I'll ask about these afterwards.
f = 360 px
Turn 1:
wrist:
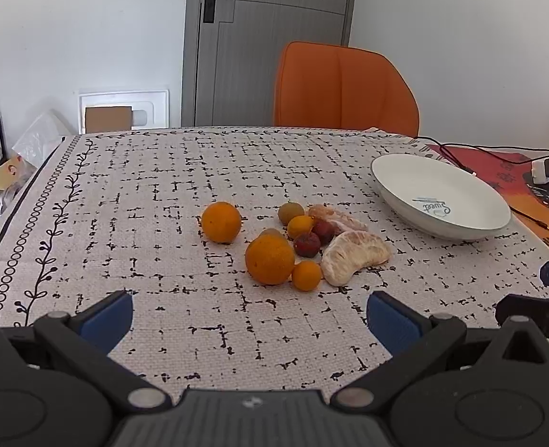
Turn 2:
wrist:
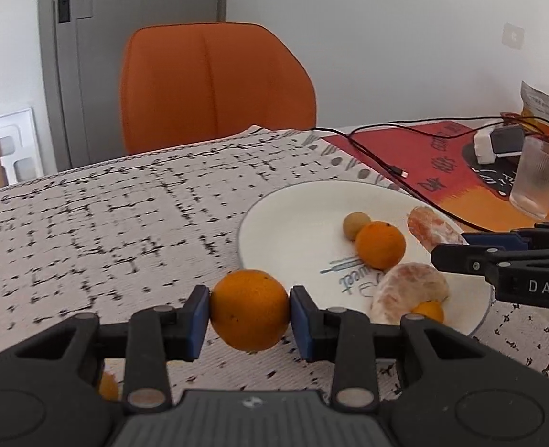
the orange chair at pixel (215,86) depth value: 74.2cm
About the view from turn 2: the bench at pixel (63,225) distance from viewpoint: 30.0cm
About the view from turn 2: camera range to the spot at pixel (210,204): 35.5cm
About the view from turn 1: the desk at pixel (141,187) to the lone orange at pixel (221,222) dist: 14.2cm
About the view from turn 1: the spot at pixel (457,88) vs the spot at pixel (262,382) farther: the spot at pixel (457,88)
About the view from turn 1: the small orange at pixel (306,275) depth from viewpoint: 28.8cm
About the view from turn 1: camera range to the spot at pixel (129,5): 134.4cm
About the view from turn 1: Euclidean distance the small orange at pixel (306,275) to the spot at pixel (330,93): 75.9cm
